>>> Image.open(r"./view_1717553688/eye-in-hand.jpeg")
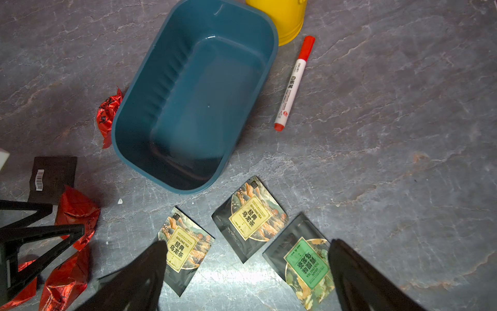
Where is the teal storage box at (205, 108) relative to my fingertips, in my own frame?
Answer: 0.069 m to the left, 0.019 m up, 0.224 m forward
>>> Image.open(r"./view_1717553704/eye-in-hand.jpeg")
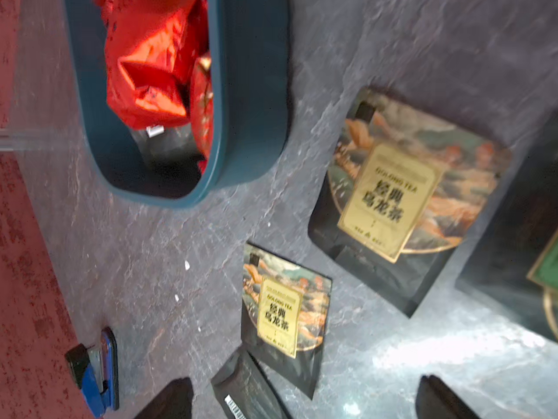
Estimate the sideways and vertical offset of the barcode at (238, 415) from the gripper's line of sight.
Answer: 0.062 m to the left, 0.189 m down
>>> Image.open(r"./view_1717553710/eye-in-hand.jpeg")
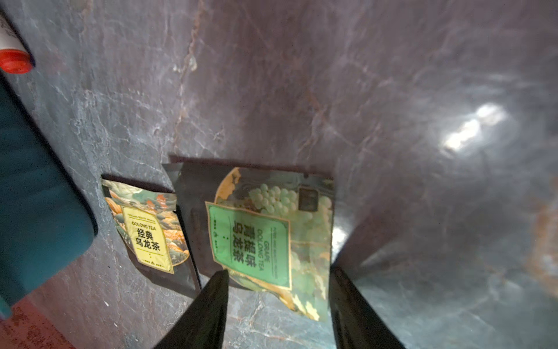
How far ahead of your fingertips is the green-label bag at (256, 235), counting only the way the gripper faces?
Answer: Approximately 0.013 m
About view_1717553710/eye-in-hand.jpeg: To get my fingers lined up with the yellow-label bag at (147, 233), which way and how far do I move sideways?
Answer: 0.094 m to the left
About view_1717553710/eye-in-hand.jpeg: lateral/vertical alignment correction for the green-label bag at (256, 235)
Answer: 0.010 m to the left, 0.015 m up
